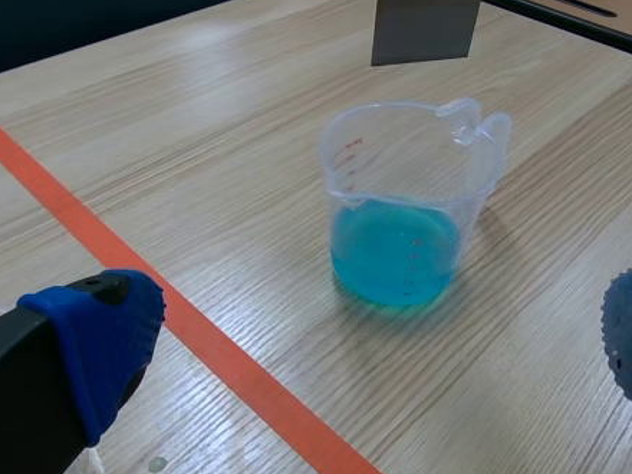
Estimate the camera's range to the point at <444, 145>.
[a] 622 mm [b] 328 mm

b

What's the spatial distance between the point at <214, 269> and the point at <252, 59>?
[a] 275 mm [b] 2221 mm [c] 551 mm [d] 1106 mm

a

Given the point at <573, 121> and the point at <178, 408>, return the one closer to the camera.
[a] the point at <178, 408> [b] the point at <573, 121>

a

Which is nearest the camera out of the point at <214, 269> and the point at <308, 408>?
[a] the point at <214, 269> [b] the point at <308, 408>

b

Given the point at <217, 262> and the point at <252, 59>, return the one closer to the camera.
[a] the point at <252, 59> [b] the point at <217, 262>

b

Quick check: how far is the point at <178, 408> from the point at <573, 121>?
[a] 396 mm [b] 275 mm [c] 190 mm

a

